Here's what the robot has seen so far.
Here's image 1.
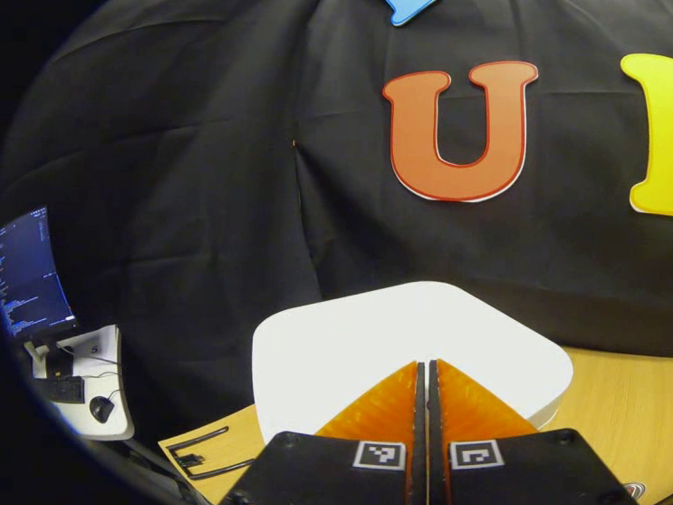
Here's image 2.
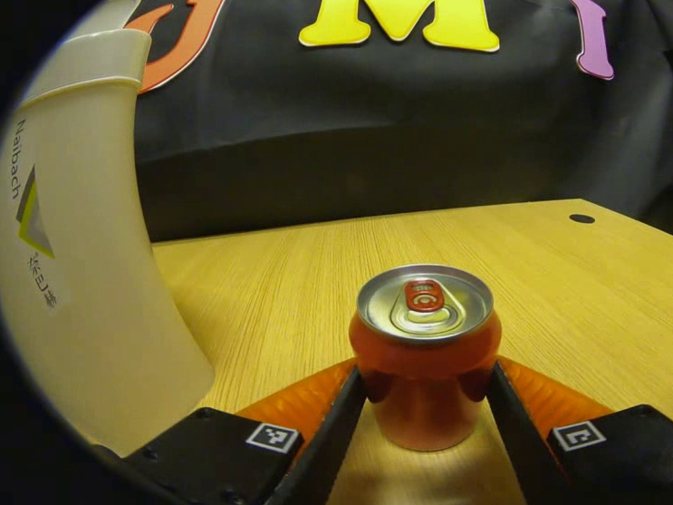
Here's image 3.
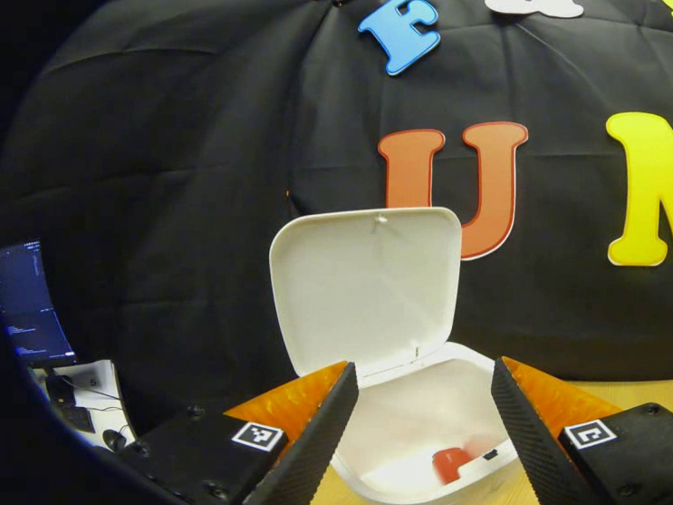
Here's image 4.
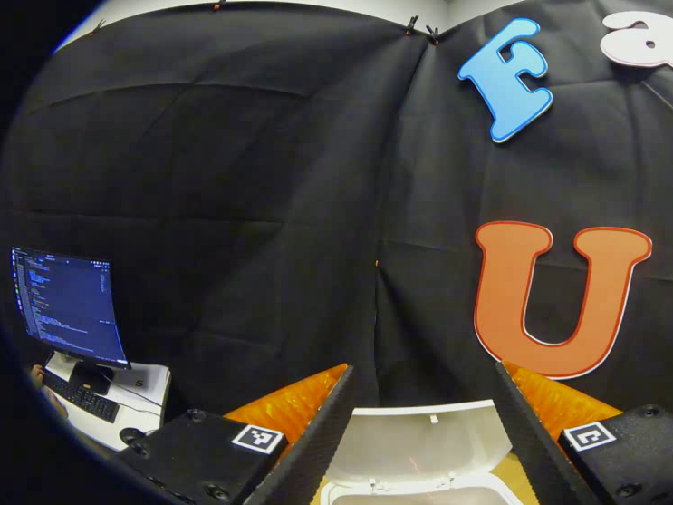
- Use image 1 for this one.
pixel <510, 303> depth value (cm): 44
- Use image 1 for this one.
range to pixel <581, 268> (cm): 32
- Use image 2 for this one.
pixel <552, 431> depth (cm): 5
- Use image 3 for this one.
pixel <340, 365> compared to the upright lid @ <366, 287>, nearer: pixel <340, 365>
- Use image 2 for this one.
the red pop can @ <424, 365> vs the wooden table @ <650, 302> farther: wooden table
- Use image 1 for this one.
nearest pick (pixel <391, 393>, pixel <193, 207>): pixel <391, 393>
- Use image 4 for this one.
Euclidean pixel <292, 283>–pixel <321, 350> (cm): 20
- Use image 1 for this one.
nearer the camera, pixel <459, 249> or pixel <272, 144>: pixel <459, 249>
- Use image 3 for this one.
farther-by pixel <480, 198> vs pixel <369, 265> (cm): 20
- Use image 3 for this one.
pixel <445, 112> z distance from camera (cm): 47
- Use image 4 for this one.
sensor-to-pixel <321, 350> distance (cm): 70
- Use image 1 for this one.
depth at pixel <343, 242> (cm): 72
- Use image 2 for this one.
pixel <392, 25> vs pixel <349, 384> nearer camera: pixel <349, 384>
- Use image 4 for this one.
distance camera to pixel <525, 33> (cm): 36
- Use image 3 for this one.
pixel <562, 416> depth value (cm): 6
